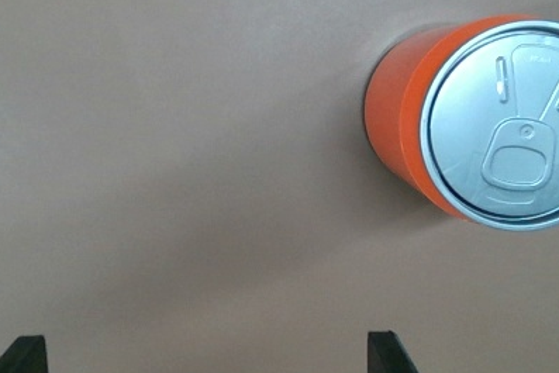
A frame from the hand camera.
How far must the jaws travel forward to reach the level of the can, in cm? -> 26.3 cm
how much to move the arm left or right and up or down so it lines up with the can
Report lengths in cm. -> right 21.3 cm and up 5.0 cm
